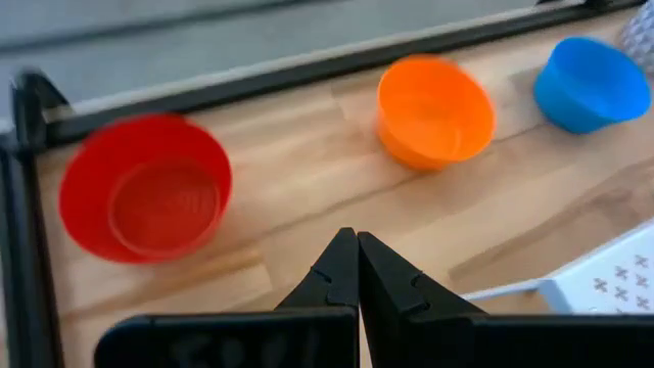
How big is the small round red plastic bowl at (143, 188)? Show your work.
Physical size ≈ 11.4 cm
Edge pixels: (144, 116), (144, 263)
Size in pixels = 263 − 116 = 147 px
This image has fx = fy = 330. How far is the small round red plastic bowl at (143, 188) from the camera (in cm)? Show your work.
Depth = focal length × physical size / size in pixels = 330 × 11.4 / 147 = 25.6 cm
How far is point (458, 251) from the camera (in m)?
0.30
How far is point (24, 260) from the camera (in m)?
0.23
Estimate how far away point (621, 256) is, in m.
0.17
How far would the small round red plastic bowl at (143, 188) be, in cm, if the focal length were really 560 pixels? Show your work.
Depth = focal length × physical size / size in pixels = 560 × 11.4 / 147 = 43.4 cm
